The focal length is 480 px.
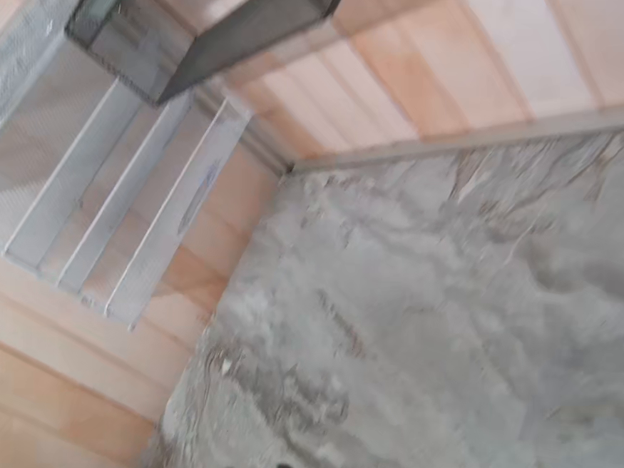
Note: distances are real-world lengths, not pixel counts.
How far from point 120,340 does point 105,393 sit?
2.88 inches

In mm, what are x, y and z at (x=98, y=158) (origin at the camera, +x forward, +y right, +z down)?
(584, -276, -90)

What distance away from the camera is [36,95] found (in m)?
0.559

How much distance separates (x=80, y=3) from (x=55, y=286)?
1.141 ft

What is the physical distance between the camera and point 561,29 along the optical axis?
0.446 meters

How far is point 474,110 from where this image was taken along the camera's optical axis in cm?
56.1

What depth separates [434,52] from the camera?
1.732ft

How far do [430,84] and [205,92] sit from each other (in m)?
0.315

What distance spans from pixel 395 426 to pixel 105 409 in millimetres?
456

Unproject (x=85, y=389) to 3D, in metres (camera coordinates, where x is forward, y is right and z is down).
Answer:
(0.657, -0.327, 0.208)

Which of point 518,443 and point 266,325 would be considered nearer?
point 518,443

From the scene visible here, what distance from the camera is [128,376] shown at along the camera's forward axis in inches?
27.27

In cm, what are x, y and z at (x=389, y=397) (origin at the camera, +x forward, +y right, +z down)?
(44.7, 6.7, 13.8)

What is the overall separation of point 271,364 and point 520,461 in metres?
0.305

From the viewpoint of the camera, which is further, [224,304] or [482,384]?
[224,304]

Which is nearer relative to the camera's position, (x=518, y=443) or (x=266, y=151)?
(x=518, y=443)

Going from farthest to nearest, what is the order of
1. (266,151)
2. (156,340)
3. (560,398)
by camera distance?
(266,151) > (156,340) > (560,398)

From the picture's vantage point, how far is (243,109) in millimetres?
708

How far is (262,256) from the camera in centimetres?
73.4

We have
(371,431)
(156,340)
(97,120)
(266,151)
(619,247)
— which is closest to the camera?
(619,247)

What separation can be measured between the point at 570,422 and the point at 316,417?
23.2cm

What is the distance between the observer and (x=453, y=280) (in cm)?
46.9

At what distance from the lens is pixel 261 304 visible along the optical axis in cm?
66.8
